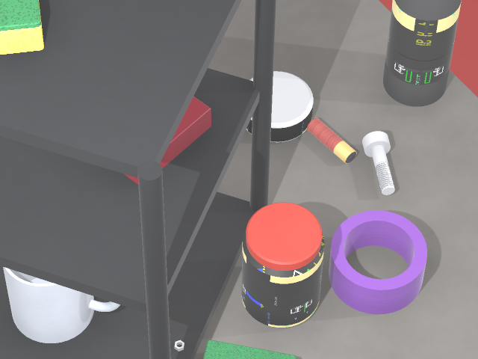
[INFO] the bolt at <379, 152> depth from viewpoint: 1.9 m
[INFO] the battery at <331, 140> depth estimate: 1.9 m
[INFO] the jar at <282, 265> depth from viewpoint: 1.7 m
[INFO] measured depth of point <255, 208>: 1.8 m
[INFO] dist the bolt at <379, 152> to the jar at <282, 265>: 0.3 m
